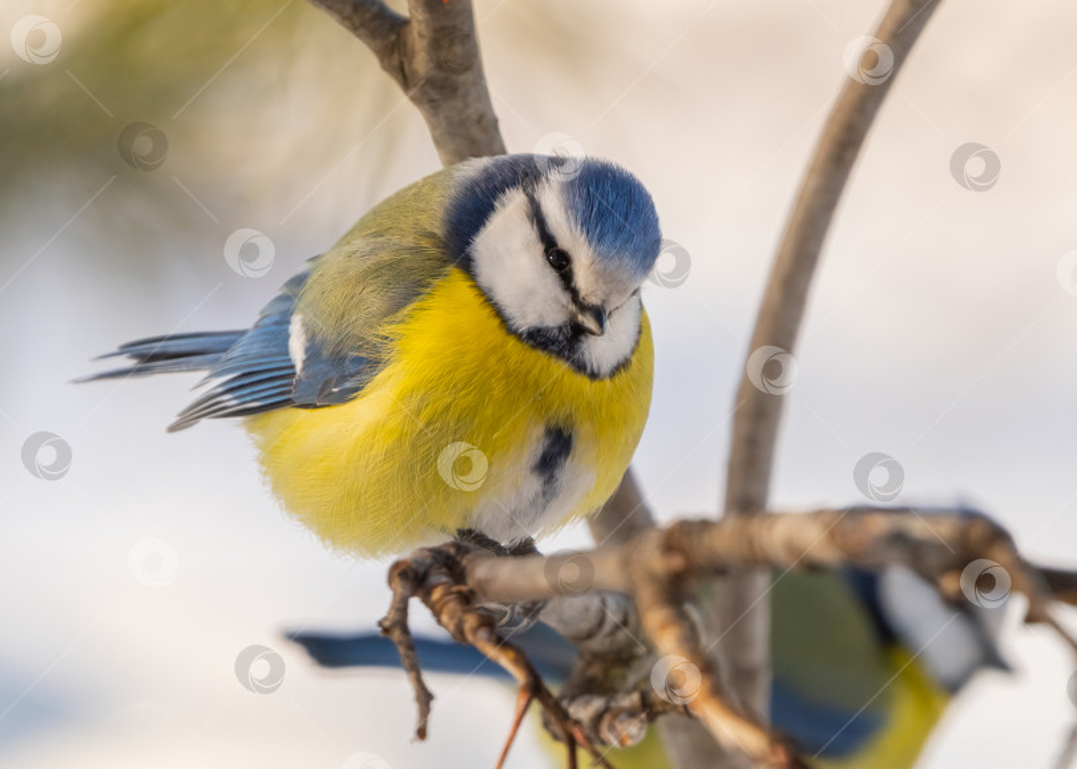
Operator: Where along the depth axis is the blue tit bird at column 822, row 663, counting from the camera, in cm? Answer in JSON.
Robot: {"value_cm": 25.6}
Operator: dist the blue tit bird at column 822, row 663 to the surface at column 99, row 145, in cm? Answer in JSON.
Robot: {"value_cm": 14.2}
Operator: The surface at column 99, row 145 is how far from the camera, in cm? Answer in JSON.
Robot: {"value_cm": 23.1}
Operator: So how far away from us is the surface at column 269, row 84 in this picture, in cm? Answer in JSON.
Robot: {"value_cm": 23.4}
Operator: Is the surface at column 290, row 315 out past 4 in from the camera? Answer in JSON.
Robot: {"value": true}
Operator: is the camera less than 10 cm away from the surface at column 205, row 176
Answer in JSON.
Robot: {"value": false}
